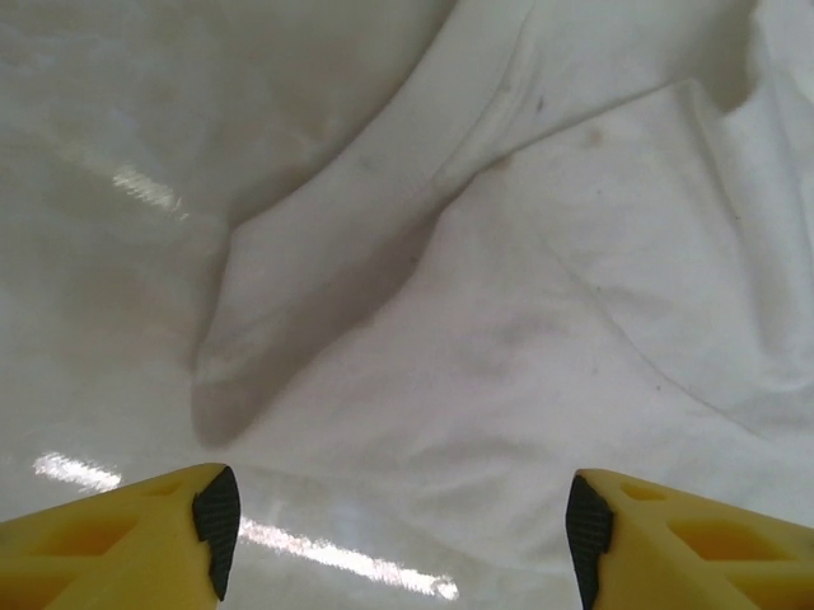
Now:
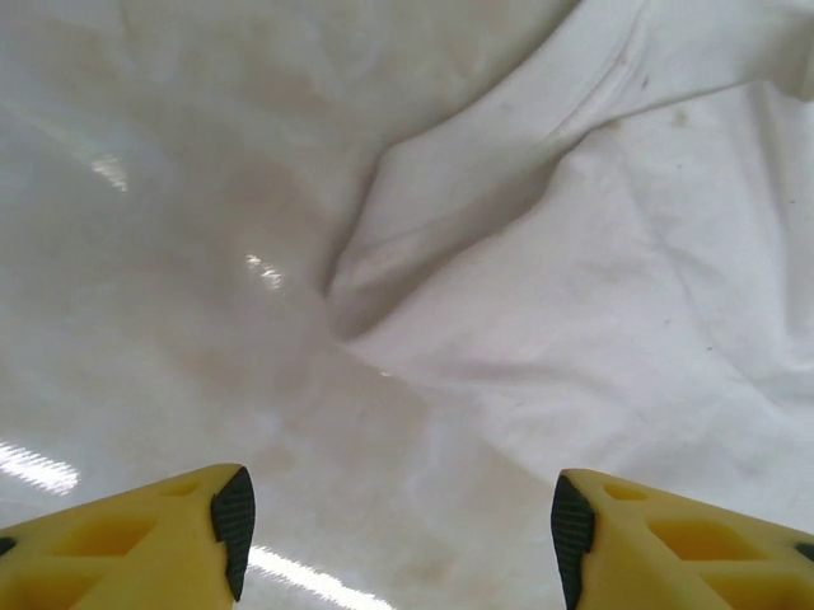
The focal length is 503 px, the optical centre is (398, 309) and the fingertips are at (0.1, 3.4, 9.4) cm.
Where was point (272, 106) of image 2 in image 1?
[96, 209]
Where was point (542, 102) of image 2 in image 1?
[410, 151]
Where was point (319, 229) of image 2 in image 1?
[172, 326]
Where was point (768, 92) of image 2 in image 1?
[694, 95]
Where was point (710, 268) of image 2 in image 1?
[653, 298]
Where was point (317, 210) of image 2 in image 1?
[164, 308]
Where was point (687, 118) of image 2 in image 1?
[602, 135]
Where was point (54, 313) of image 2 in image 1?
out of view
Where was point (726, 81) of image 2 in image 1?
[649, 84]
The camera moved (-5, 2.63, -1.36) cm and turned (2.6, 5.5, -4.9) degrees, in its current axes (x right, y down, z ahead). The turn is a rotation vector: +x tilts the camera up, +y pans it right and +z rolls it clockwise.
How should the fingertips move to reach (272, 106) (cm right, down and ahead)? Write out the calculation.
Same point in image 1: (96, 209)
Lens distortion: small
Without the rotation = (96, 209) rotated by (-2.6, -5.5, 4.9) degrees = (39, 198)
Disparity in x = 39 - 272 = -233 px
Pixels from centre = 39 - 398 = -359 px
Depth = (focal length * move right - pixels from centre * move ahead) / disparity = (503 * (-5) - (-359) * (-1.36)) / (-233) = (-2515 - 488.24) / (-233) = -3003.24 / (-233) = 12.9 cm
Right of the camera = (x - centre x) * depth / focal length = (272 - 398) * 12.9 / 503 = -3.2 cm
Down from the camera = (y - centre y) * depth / focal length = (106 - 309) * 12.9 / 503 = -5.2 cm
From the fingertips = (right, down, depth) - fingertips = (-3.2, -5.2, 12.9) - (0.1, 3.4, 9.4) = (-3.3, -8.6, 3.5) cm
Between the fingers? no
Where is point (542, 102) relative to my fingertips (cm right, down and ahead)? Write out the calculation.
Same point in image 1: (410, 151)
Lens distortion: small
Without the rotation = (410, 151) rotated by (-2.6, -5.5, 4.9) degrees = (374, 175)
Disparity in x = 374 - 542 = -168 px
Pixels from centre = 374 - 398 = -24 px
Depth = (focal length * move right - pixels from centre * move ahead) / disparity = (503 * (-5) - (-24) * (-1.36)) / (-168) = (-2515 - 32.64) / (-168) = -2547.64 / (-168) = 15.2 cm
Right of the camera = (x - centre x) * depth / focal length = (542 - 398) * 15.2 / 503 = 4.4 cm
Down from the camera = (y - centre y) * depth / focal length = (102 - 309) * 15.2 / 503 = -6.3 cm
From the fingertips = (right, down, depth) - fingertips = (4.4, -6.3, 15.2) - (0.1, 3.4, 9.4) = (4.3, -9.7, 5.8) cm
Between the fingers? no
